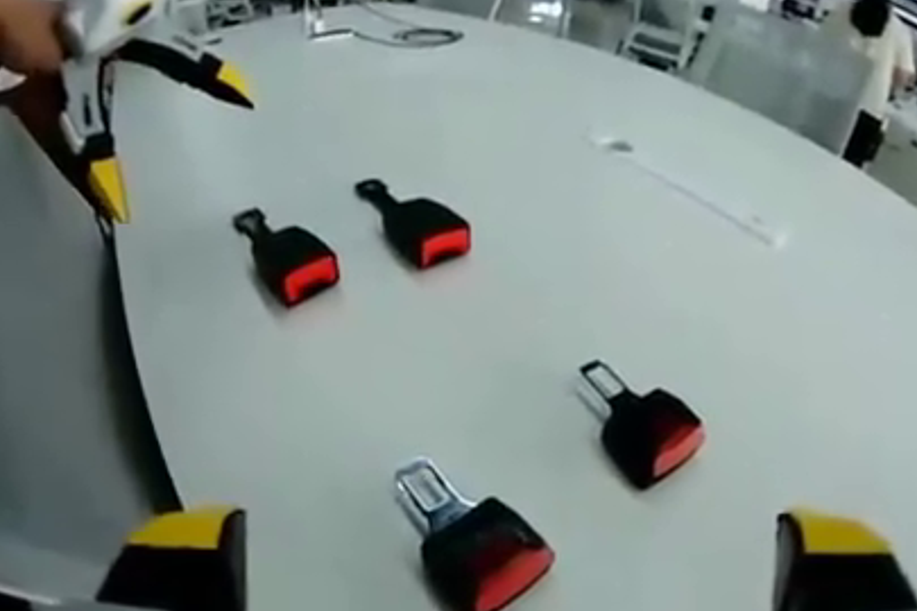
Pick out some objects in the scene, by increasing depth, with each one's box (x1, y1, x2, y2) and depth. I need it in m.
1. black seat belt buckle: [580, 360, 704, 489], 0.241 m
2. black seat belt buckle: [233, 208, 340, 308], 0.320 m
3. black seat belt buckle: [355, 179, 471, 269], 0.360 m
4. black cable: [322, 2, 464, 48], 1.079 m

